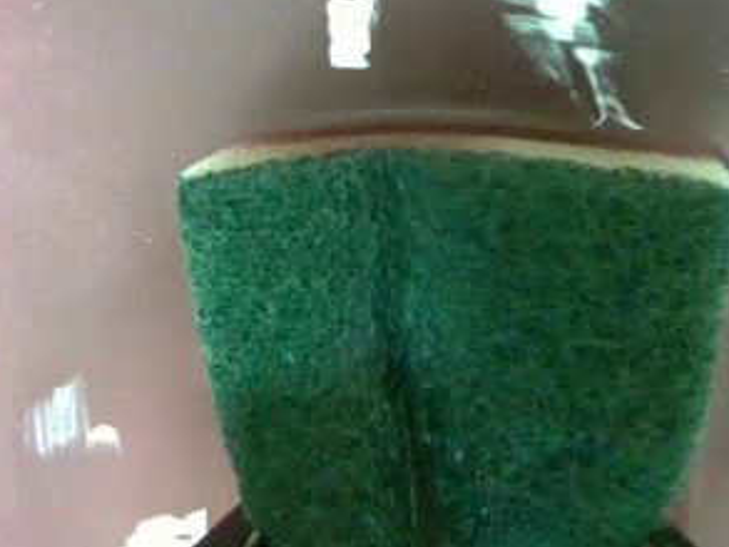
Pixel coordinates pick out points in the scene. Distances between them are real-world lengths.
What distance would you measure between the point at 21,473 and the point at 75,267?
32 millimetres

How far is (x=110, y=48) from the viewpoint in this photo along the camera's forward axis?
4.06 inches

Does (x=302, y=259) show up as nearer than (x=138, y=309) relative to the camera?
Yes

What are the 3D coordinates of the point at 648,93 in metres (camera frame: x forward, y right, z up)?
(0.094, 0.035, 0.022)

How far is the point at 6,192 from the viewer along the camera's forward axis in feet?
0.361

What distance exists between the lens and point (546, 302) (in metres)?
0.076

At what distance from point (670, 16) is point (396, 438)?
5.8cm

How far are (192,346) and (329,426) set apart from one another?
35mm

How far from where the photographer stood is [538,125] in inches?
3.84

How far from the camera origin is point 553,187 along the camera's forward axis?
73mm

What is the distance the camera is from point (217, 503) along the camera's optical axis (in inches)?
4.63

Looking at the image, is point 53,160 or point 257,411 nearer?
point 257,411

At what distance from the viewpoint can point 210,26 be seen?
0.330ft

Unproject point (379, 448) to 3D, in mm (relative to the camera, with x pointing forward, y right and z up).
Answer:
(84, 2, -18)

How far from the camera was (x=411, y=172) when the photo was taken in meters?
0.076

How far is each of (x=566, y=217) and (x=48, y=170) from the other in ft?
0.228

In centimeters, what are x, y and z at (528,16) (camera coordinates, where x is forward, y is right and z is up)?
(9.4, 2.0, 3.1)

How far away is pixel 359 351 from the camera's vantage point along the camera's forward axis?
0.081 meters

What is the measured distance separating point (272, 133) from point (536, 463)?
0.052 meters

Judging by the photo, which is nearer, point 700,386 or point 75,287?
point 700,386
